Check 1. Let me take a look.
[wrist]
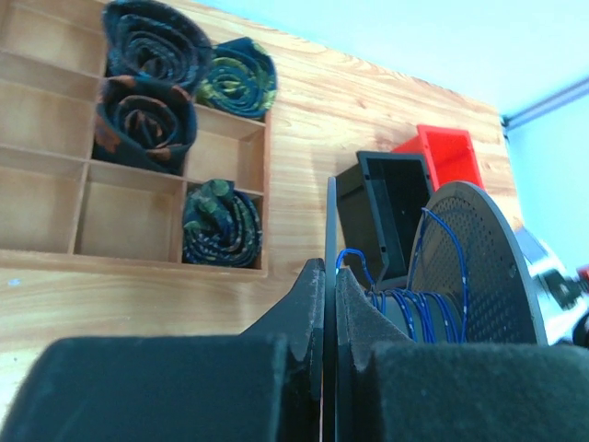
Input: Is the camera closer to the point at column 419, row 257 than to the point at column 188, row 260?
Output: yes
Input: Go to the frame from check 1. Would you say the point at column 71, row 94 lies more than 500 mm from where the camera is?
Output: no
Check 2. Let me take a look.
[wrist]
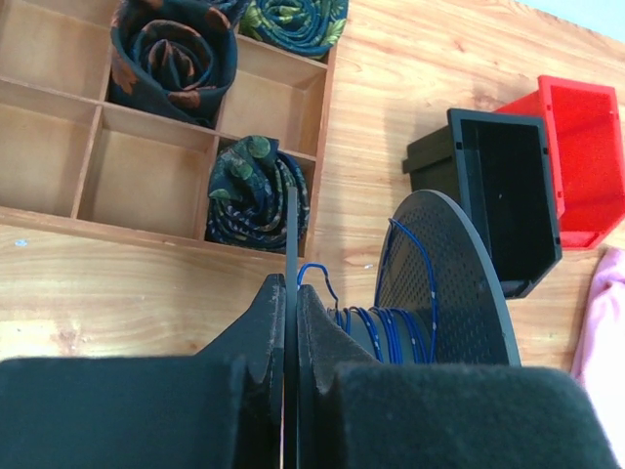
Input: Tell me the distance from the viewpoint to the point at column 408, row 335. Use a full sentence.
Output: The range from the camera to the point at column 408, row 335 is 167 mm.
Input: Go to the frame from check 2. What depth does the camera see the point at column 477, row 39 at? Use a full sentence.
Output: Measured from the camera, the point at column 477, row 39 is 515 mm away.
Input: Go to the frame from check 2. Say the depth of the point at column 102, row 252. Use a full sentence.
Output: The estimated depth of the point at column 102, row 252 from the camera is 316 mm.
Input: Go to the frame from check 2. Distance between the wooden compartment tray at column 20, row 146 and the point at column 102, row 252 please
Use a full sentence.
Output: The 3D distance between the wooden compartment tray at column 20, row 146 and the point at column 102, row 252 comes to 96 mm.
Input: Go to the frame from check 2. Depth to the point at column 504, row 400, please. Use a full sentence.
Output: The point at column 504, row 400 appears at a camera distance of 33 mm.
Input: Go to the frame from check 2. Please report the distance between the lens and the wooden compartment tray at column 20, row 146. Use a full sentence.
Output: From where the picture was taken, the wooden compartment tray at column 20, row 146 is about 298 mm away.
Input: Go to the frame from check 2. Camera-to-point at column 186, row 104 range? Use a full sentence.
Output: Measured from the camera, the point at column 186, row 104 is 300 mm away.
